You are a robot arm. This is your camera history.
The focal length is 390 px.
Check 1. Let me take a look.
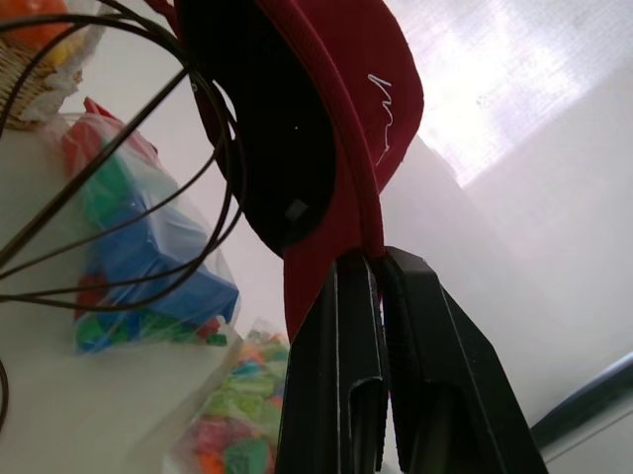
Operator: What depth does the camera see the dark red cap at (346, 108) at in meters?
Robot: approx. 0.087 metres
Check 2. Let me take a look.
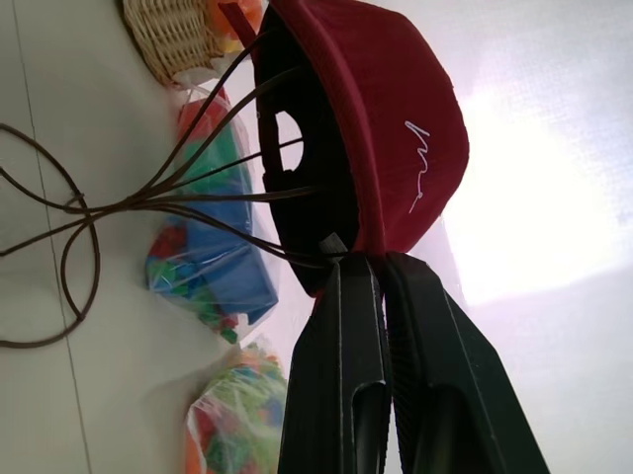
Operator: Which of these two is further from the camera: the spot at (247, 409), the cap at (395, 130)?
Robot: the spot at (247, 409)
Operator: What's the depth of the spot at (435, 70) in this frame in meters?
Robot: approx. 0.155 metres
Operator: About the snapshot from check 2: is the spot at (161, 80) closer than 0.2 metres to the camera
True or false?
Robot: false
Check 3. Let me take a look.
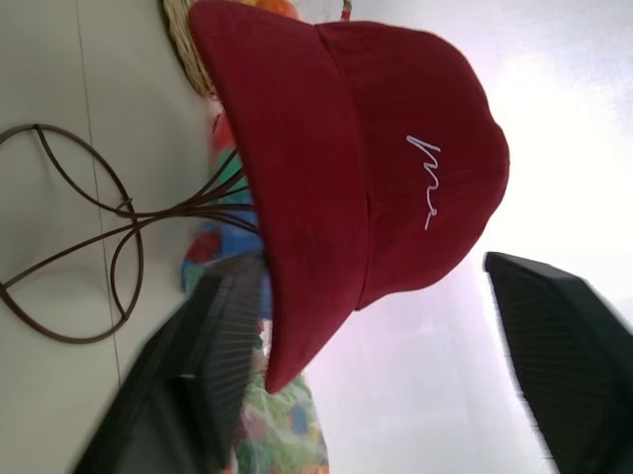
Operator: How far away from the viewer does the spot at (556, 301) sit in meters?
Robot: approx. 0.074 metres
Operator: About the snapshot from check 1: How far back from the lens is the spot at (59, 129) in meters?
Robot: approx. 0.530 metres
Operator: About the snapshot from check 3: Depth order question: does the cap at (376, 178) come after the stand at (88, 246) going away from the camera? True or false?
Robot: false
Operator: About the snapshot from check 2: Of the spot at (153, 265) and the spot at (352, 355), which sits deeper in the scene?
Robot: the spot at (153, 265)
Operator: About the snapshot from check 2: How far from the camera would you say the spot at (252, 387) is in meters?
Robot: approx. 0.484 metres
